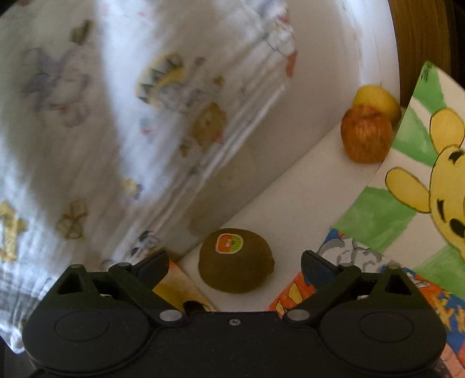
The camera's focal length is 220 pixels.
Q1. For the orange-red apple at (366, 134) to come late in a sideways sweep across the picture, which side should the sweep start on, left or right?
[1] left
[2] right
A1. 1

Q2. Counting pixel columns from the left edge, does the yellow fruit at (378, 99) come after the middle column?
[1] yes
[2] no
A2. 1

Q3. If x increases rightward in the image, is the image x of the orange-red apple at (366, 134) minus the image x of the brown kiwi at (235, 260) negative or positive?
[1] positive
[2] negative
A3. 1

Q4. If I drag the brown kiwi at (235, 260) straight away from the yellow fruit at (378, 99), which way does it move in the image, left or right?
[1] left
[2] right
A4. 1

